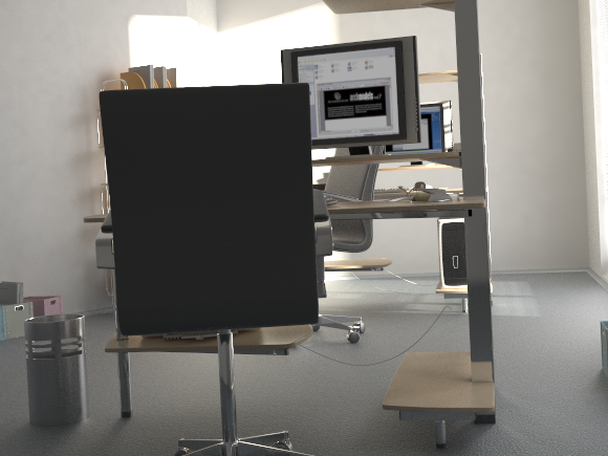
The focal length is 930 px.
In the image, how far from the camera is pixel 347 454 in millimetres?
2774

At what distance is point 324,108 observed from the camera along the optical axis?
3.36 m

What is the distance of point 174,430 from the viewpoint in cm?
318

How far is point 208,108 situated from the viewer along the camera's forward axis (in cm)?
218

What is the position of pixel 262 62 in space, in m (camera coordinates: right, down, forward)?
(-0.35, -1.40, 7.86)

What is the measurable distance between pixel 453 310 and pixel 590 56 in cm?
235

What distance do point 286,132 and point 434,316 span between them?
342 centimetres

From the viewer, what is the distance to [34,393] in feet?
11.0

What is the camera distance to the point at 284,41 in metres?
7.81

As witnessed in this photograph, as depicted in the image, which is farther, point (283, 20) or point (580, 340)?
point (283, 20)

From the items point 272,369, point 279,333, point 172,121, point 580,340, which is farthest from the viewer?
point 580,340

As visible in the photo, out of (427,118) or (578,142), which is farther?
(578,142)

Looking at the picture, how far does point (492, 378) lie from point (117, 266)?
135cm

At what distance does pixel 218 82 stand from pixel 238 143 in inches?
229

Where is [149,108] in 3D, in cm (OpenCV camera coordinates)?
(-36, -28, 217)

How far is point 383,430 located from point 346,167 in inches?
86.3

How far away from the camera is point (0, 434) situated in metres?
3.28

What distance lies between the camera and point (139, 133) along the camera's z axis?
2.19 meters

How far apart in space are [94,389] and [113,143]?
199 centimetres

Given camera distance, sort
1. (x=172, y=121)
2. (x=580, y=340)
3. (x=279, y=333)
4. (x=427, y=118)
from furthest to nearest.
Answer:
(x=427, y=118), (x=580, y=340), (x=279, y=333), (x=172, y=121)

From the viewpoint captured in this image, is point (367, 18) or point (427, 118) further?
point (367, 18)

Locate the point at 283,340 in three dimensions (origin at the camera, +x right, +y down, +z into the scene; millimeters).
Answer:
(-68, 382, 3188)

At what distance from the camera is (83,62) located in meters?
6.36
